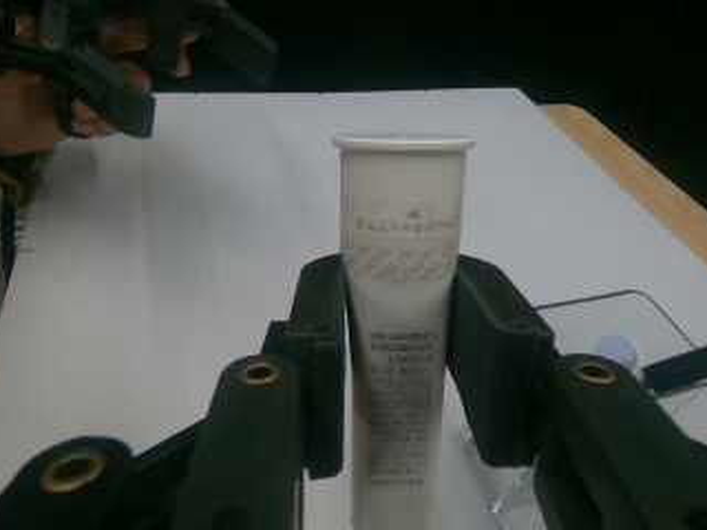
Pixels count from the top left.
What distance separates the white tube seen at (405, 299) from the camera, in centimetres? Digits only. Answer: 7.8
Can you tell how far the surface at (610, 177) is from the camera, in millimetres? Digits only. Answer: 502
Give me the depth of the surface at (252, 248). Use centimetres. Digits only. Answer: 33.2
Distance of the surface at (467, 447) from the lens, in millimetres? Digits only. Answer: 250
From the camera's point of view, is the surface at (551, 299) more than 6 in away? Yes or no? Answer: yes
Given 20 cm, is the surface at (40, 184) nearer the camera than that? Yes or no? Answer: no
